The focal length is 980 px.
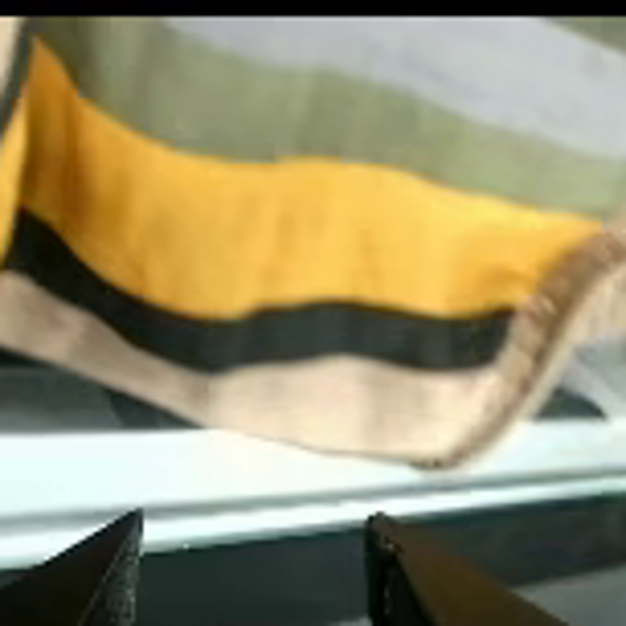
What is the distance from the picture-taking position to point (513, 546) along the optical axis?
36.8 centimetres

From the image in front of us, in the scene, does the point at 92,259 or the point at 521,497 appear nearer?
the point at 92,259

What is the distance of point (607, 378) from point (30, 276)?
245 mm

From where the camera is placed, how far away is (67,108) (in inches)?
7.18

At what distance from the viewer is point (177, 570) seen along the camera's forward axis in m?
0.273

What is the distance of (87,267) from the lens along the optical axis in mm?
208

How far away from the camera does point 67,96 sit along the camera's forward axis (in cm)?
18.1

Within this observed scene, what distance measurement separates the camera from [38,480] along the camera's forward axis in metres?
0.244

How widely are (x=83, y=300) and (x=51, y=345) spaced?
0.044ft

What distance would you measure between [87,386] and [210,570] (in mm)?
77

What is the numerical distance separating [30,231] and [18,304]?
0.70 inches

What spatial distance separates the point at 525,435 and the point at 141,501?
159 mm

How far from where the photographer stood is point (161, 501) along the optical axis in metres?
0.274

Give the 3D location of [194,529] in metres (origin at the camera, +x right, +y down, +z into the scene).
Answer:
(-0.035, 0.064, 0.284)

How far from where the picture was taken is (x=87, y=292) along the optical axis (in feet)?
0.694

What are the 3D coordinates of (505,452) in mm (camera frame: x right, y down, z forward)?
(71, 51, 366)

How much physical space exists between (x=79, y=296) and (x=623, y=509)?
28.6 centimetres

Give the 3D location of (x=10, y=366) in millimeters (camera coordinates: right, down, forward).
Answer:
(-68, 12, 216)

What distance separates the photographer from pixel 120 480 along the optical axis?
260 millimetres
